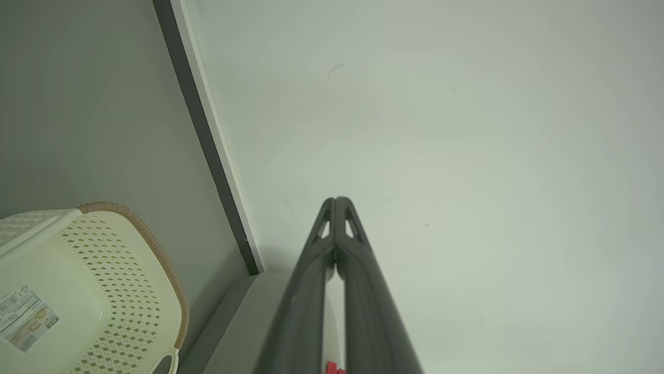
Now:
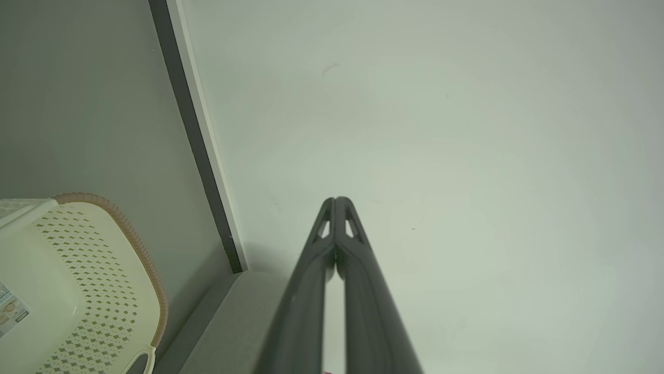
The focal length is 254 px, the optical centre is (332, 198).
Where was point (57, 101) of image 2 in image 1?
[76, 116]
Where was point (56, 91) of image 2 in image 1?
[75, 107]
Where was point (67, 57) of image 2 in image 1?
[83, 74]
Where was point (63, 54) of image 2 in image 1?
[79, 71]
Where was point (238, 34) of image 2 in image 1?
[244, 41]
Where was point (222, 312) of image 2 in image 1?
[241, 314]
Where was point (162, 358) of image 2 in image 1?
[185, 359]
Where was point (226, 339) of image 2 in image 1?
[246, 341]
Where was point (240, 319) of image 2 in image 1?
[258, 320]
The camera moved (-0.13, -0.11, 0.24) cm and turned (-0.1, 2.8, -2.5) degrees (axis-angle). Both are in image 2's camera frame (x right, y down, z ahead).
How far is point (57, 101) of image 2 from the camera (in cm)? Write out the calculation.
In image 1: (76, 116)
Lens distortion: too large to triangulate
Depth ~ 35.5 cm
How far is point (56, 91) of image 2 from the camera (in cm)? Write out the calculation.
In image 1: (75, 107)
Lens distortion: too large to triangulate
Depth ~ 35.2 cm
